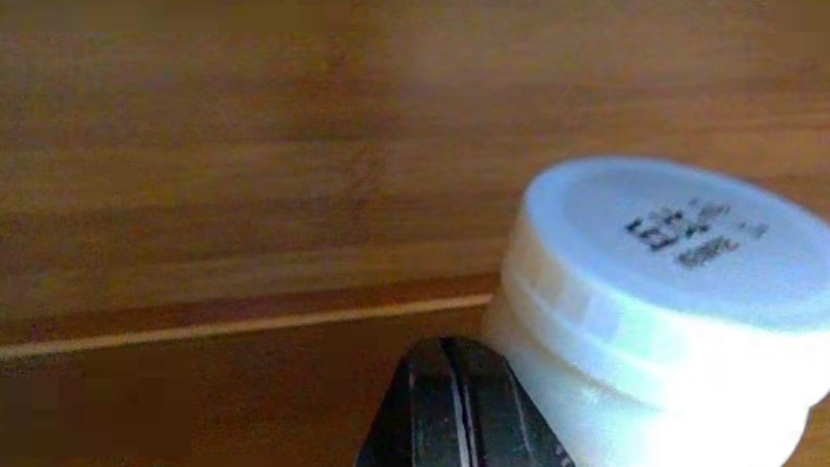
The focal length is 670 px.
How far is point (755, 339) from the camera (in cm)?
7.5
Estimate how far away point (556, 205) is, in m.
0.094
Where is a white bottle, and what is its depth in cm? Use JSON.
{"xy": [676, 314], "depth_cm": 7.7}
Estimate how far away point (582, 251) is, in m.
0.085
